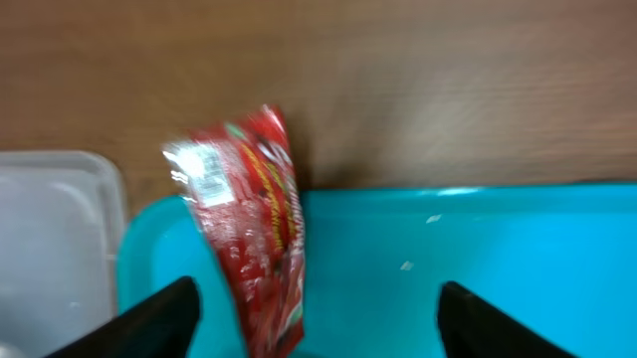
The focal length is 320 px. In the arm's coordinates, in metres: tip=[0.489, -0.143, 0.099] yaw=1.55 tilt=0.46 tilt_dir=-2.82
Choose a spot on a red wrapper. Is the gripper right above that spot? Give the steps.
Red wrapper: pixel (233, 169)
Where the gripper would land: (344, 232)
Error right in the image ≈ -0.054 m
Error up in the image ≈ 0.037 m
Image right, in the arm's axes = (cos(yaw), sin(yaw)) = (cos(1.55), sin(1.55)) = (0.021, 1.000)
Image up, in the arm's axes = (-sin(yaw), cos(yaw)) = (-1.000, 0.021)
Move = error right · image right + error up · image up = -0.054 · (0.021, 1.000) + 0.037 · (-1.000, 0.021) = (-0.038, -0.053) m
Goal = tip + move = (0.489, -0.143) + (-0.038, -0.053) = (0.451, -0.196) m
Distance to move = √((-0.038)² + (-0.053)²) = 0.065 m
Lined up (within 0.02 m)? 0.065 ≥ 0.02, so no
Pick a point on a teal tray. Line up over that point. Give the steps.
Teal tray: pixel (533, 244)
Where the gripper would land: (344, 232)
Error right in the image ≈ 0.104 m
Error up in the image ≈ -0.003 m
Image right, in the arm's axes = (cos(yaw), sin(yaw)) = (cos(1.55), sin(1.55)) = (0.021, 1.000)
Image up, in the arm's axes = (-sin(yaw), cos(yaw)) = (-1.000, 0.021)
Move = error right · image right + error up · image up = 0.104 · (0.021, 1.000) + (-0.003) · (-1.000, 0.021) = (0.005, 0.104) m
Goal = tip + move = (0.489, -0.143) + (0.005, 0.104) = (0.494, -0.039) m
Distance to move = √(0.005² + 0.104²) = 0.104 m
Lined up before moving (within 0.02 m)? 0.104 ≥ 0.02, so no
